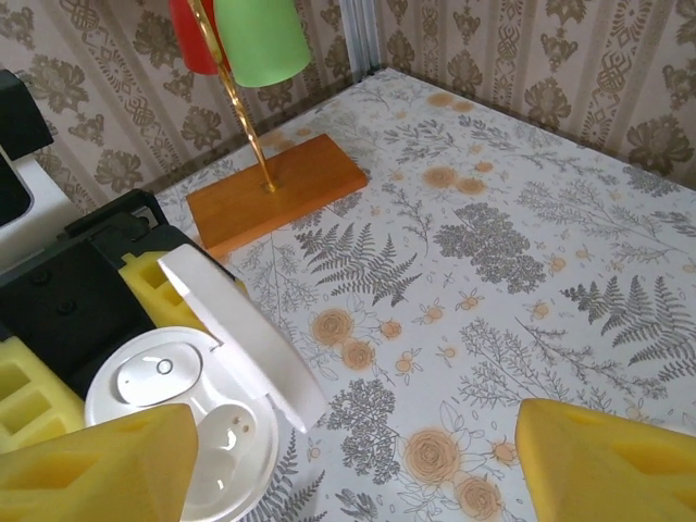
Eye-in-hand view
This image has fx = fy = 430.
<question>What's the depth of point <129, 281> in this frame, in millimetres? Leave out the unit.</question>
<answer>140</answer>
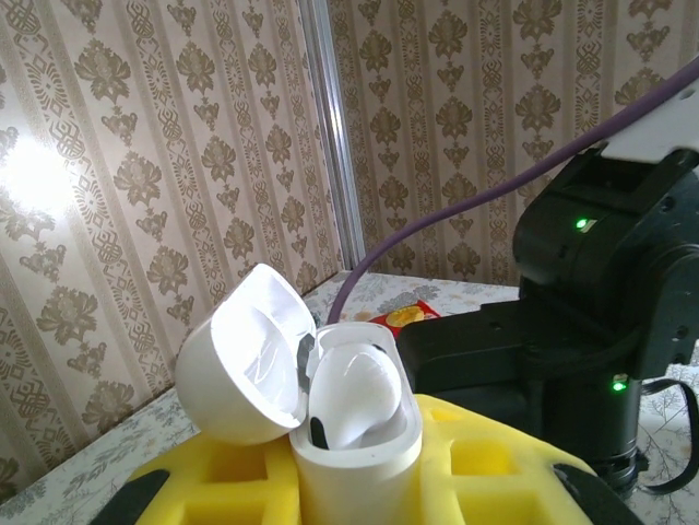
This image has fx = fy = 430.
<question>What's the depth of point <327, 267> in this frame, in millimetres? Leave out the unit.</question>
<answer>934</answer>
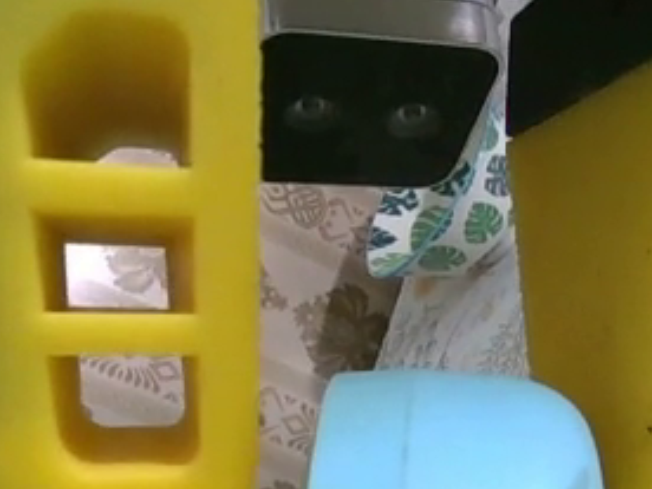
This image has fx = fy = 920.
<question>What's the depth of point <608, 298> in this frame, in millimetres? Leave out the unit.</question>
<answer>93</answer>
